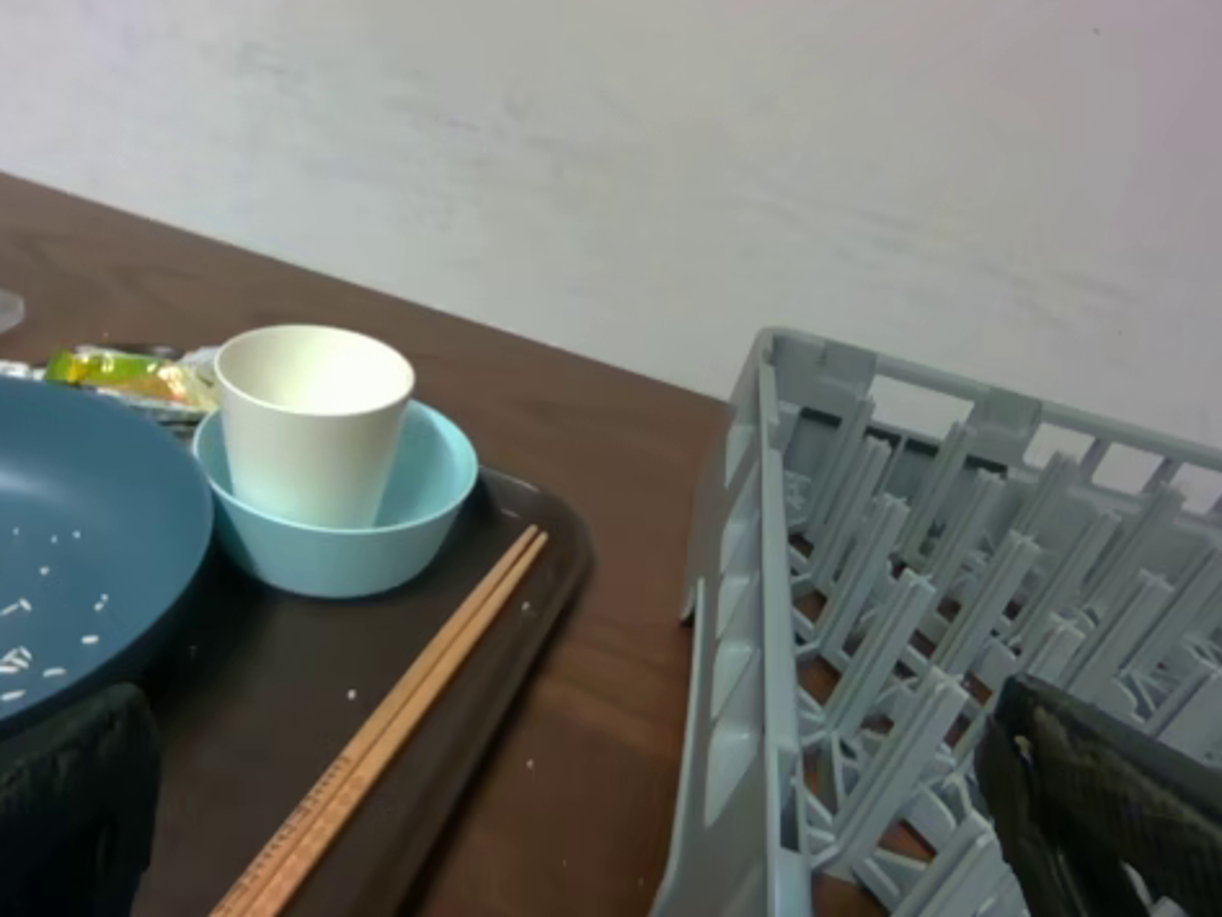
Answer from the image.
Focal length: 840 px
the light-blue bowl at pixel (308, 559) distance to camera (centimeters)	33
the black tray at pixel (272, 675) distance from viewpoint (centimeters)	31
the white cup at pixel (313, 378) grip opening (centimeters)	7
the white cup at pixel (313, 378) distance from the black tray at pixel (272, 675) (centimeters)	12
